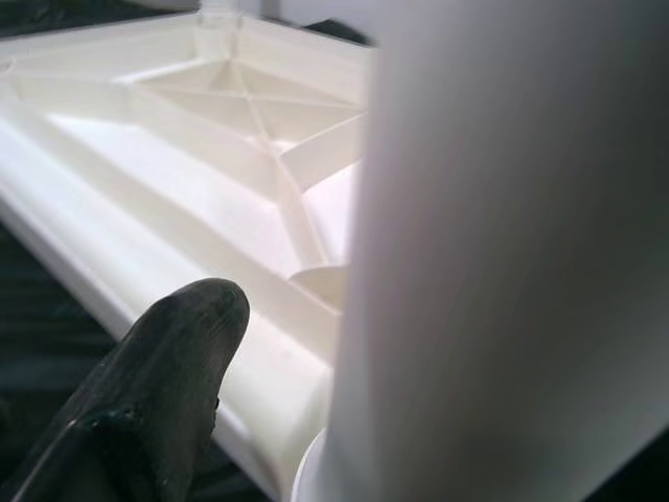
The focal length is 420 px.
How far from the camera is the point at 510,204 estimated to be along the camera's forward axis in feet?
0.16

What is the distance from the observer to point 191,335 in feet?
0.23

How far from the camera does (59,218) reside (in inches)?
6.97

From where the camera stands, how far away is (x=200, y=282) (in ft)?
0.29

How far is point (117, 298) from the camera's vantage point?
153 mm

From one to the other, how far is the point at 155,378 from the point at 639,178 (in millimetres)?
66

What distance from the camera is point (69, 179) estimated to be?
20.3 centimetres

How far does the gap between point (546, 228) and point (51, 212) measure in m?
0.20

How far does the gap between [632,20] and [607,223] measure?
0.02 m

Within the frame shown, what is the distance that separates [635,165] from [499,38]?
2.0 cm

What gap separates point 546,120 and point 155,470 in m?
0.07

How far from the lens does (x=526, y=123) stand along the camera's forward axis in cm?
4.5

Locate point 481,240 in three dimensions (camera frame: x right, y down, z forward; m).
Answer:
(0.018, -0.001, 0.052)

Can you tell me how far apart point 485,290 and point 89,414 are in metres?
0.05

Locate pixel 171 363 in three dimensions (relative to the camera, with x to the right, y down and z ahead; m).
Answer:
(-0.025, 0.018, 0.064)

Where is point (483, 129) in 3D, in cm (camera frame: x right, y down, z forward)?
(1.7, -1.3, 4.8)

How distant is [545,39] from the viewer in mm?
43

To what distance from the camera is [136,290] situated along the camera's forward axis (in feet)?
0.50
